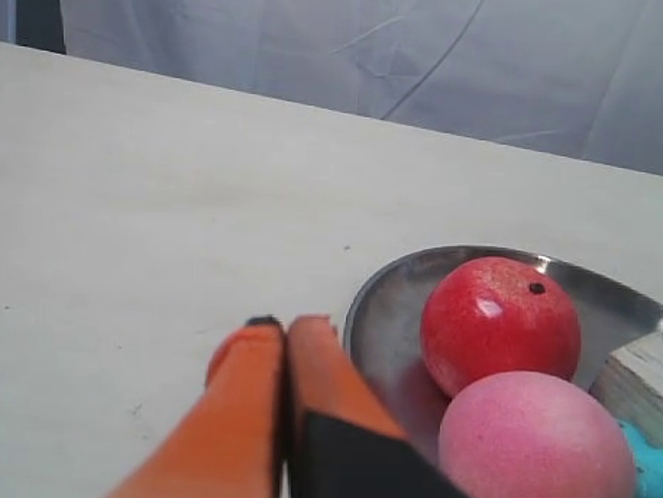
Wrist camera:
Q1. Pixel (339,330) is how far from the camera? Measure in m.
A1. Roughly 0.435 meters.

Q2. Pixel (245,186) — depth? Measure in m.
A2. About 0.552 meters.

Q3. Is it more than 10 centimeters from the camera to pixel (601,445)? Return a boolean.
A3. True

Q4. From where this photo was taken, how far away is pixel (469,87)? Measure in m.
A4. Around 0.855 meters.

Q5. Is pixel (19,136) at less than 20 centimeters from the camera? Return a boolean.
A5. False

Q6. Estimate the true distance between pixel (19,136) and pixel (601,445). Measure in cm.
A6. Approximately 44.5 centimeters.

